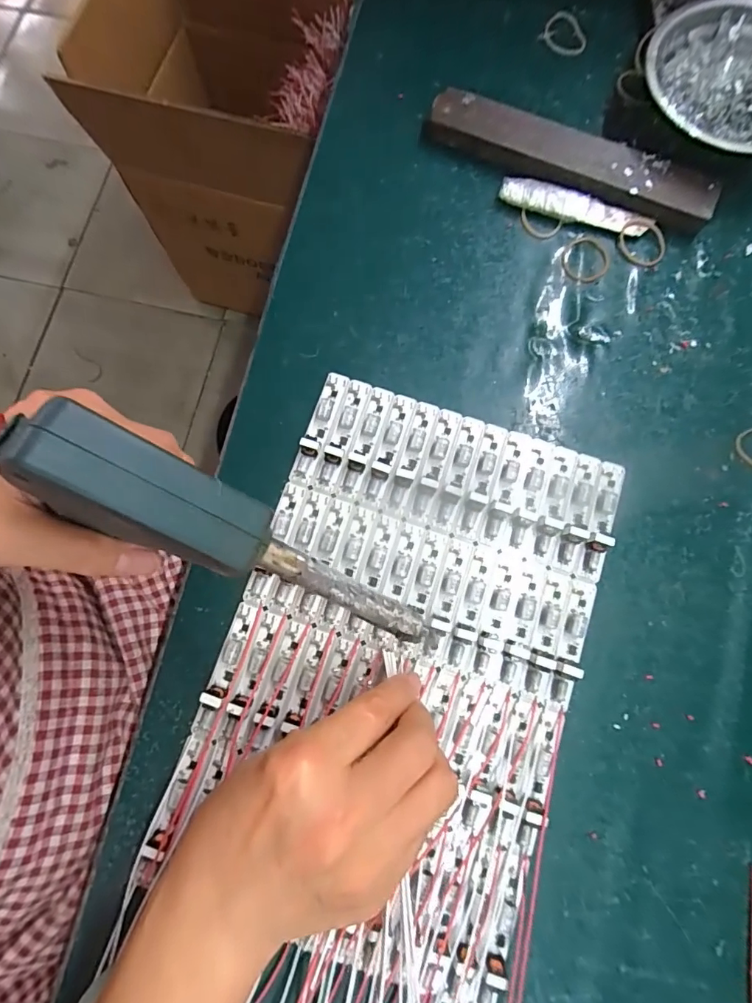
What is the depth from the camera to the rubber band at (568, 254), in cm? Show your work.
Opposite edges: (584, 235), (585, 284)
Actual span parallel to the image plane ≈ 3.3 cm
Span in pixels = √((585 - 584)² + (284 - 235)²) = 49 px
Focal length ≈ 470 px
Distance = focal length × actual span / span in pixels = 470 × 3.3 / 49 = 31.7 cm
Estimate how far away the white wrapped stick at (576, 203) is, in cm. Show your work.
Opposite edges: (500, 185), (647, 231)
Actual span parallel to the image plane ≈ 10.3 cm
Span in pixels = √((647 - 500)² + (231 - 185)²) = 154 px
Distance = focal length × actual span / span in pixels = 470 × 10.3 / 154 = 31.4 cm
